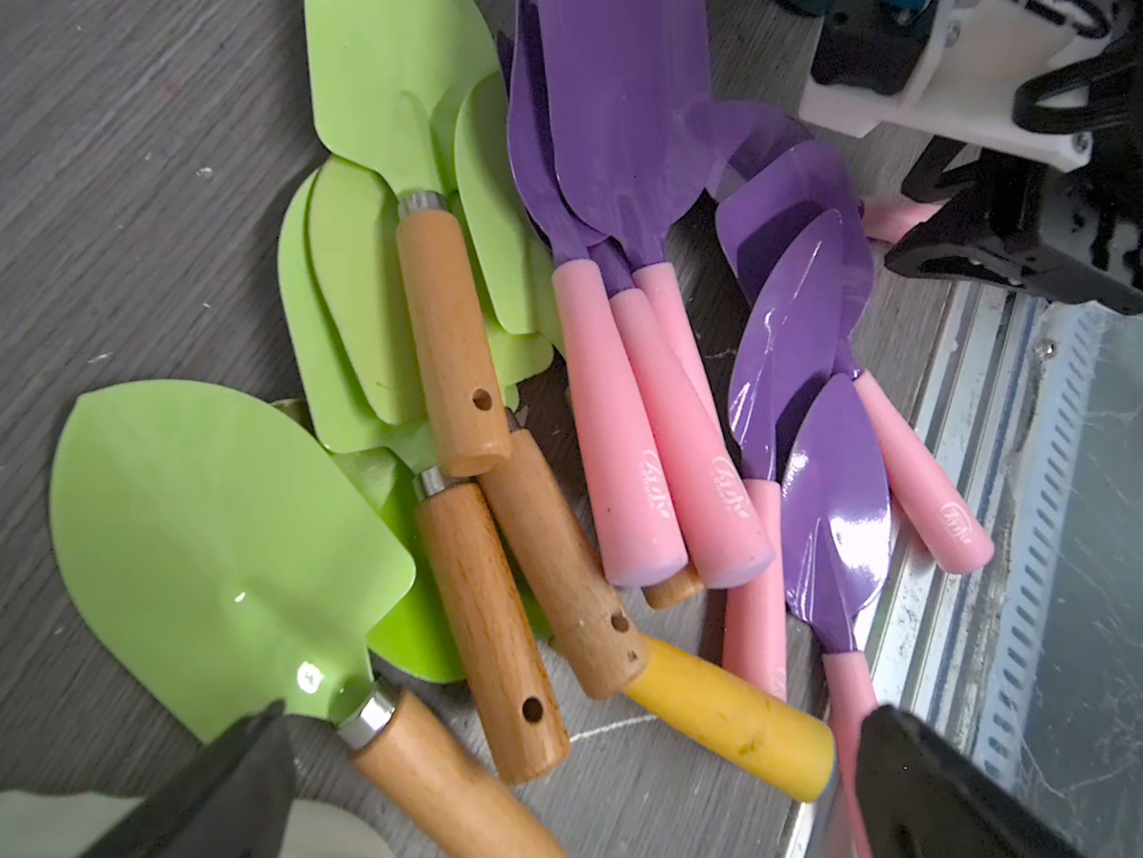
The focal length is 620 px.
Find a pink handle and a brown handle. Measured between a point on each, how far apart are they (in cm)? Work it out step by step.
Pink handle: at (962, 547), depth ≈ 27.9 cm
Brown handle: at (464, 397), depth ≈ 17.4 cm
Offset across the image ≈ 21.7 cm
Depth offset = 27.9 - 17.4 = 10.5 cm
Total distance = √(offset across the image² + depth offset²) = √(21.7² + 10.5²) = 24.1 cm
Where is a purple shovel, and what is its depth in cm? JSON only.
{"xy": [623, 25], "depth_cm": 22.6}
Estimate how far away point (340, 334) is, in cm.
18.4
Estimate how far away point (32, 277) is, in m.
0.168
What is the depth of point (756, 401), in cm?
25.2
